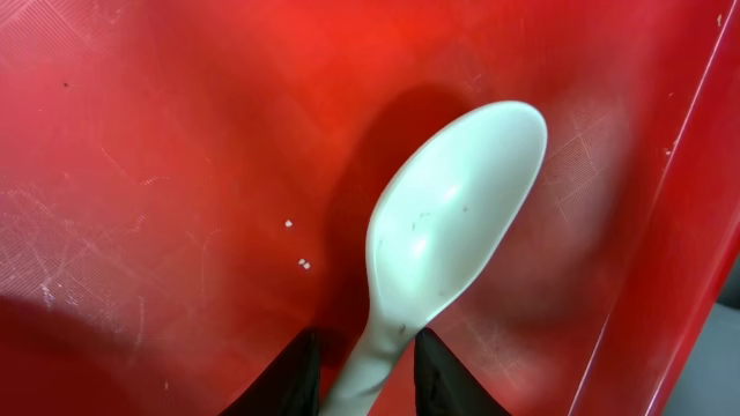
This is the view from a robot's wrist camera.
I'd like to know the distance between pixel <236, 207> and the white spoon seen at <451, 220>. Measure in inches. ~1.9 inches
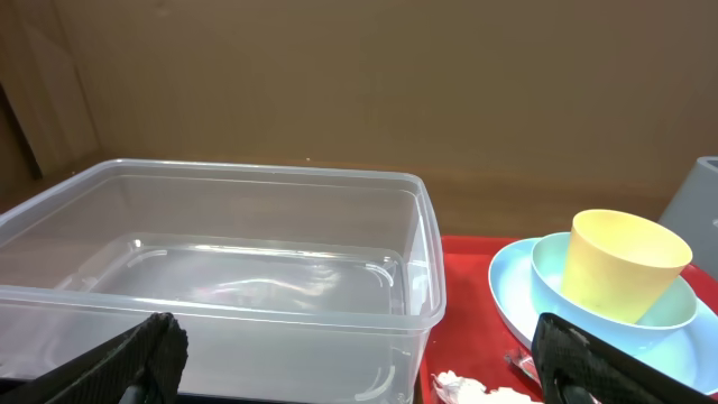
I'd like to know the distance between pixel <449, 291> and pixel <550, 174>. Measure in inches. ~14.7 inches
